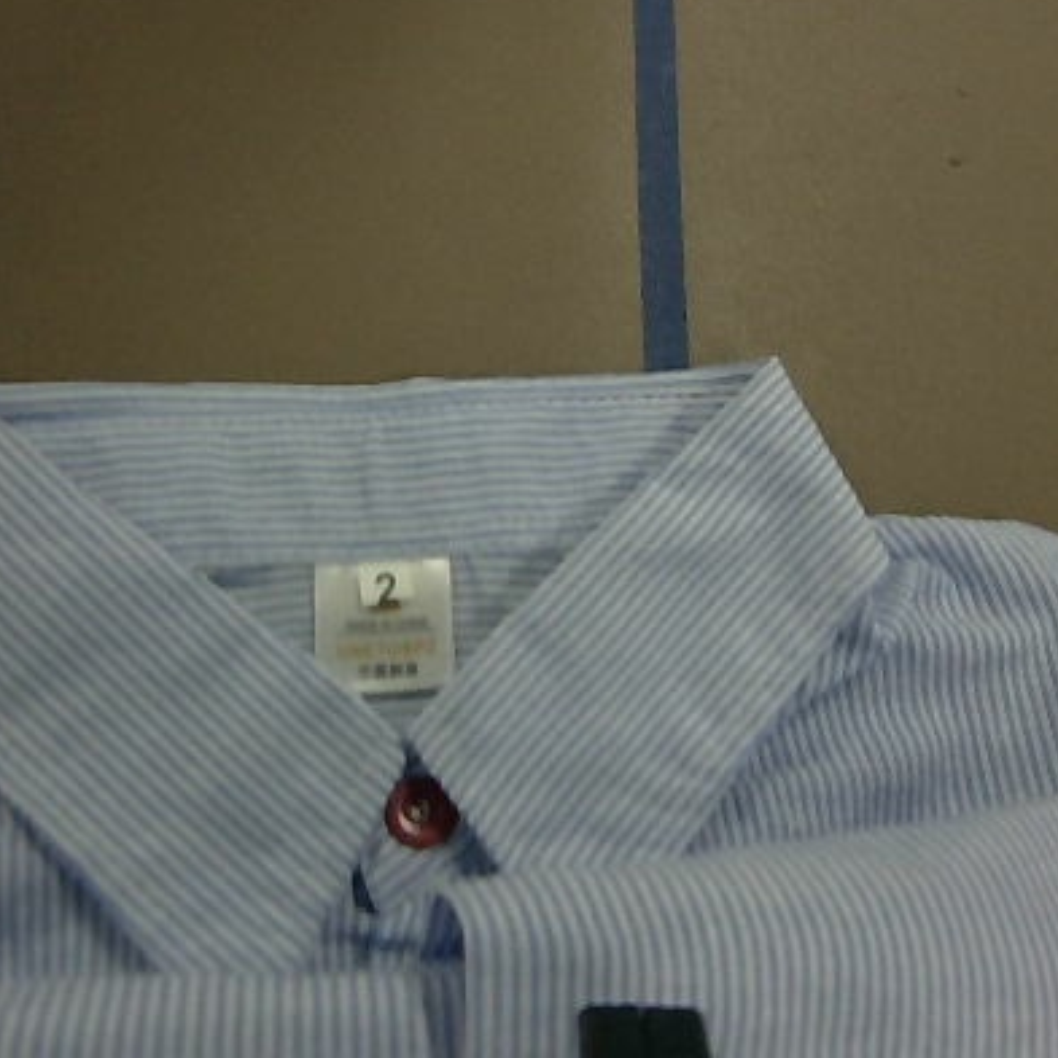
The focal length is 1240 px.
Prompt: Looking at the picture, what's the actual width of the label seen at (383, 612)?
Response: 2.5cm

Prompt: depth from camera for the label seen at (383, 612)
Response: 23.2cm

